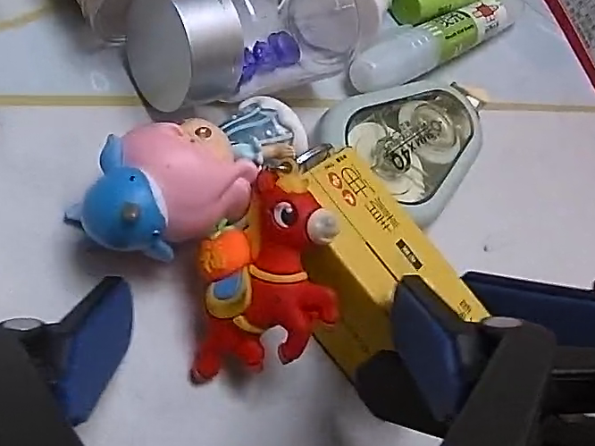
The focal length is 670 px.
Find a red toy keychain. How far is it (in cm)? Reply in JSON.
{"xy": [258, 287], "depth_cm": 16.5}
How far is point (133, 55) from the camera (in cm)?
20.5
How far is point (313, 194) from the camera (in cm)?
17.8
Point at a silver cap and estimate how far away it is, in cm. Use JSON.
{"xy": [183, 29], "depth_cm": 18.3}
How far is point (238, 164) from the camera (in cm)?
17.6
